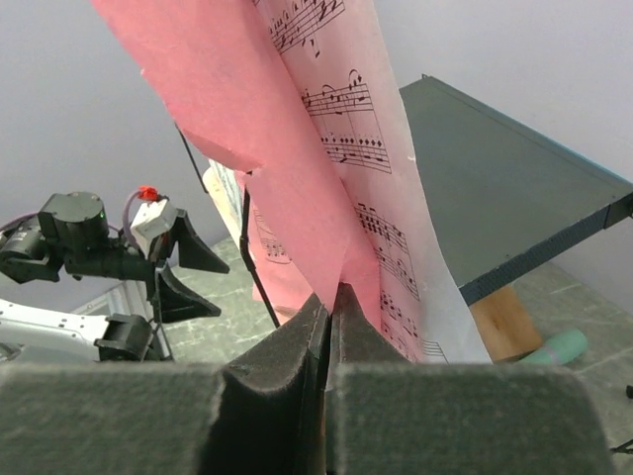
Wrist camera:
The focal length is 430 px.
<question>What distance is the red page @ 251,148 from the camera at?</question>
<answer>0.106 meters</answer>
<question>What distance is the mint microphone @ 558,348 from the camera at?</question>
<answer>0.649 meters</answer>
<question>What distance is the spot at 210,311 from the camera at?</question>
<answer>0.624 meters</answer>
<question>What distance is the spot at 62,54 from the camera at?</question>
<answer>0.775 meters</answer>
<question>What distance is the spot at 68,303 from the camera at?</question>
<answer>1.029 meters</answer>
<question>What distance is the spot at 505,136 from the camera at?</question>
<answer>0.607 meters</answer>
